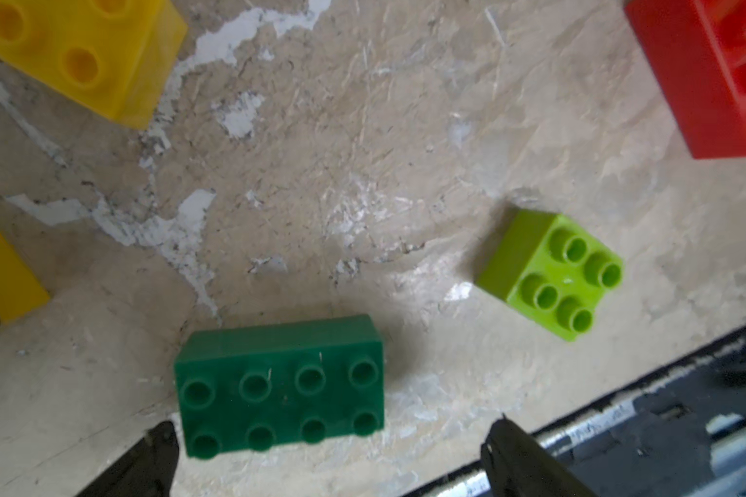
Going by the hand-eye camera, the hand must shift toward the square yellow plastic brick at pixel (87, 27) up.
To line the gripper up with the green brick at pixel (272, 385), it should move 0.8 inches to the left and 0.4 inches up.
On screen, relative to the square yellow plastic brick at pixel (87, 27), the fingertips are lower.
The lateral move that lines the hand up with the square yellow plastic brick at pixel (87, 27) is 2.3 inches to the left.
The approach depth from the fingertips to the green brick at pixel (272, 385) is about 0.4 inches.
